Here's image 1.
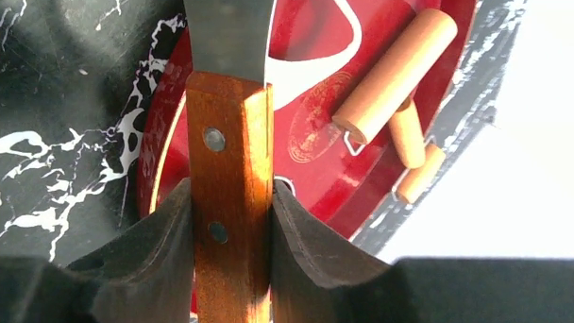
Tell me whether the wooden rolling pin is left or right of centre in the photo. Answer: right
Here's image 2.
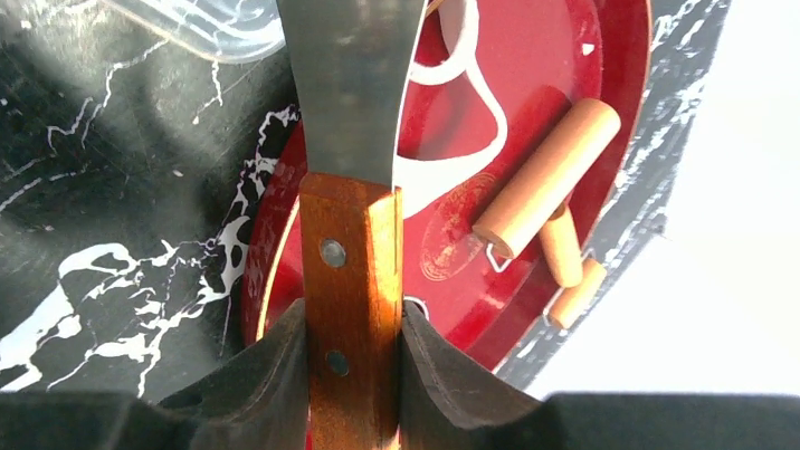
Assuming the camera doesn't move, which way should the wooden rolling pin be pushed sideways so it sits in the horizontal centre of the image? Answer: left
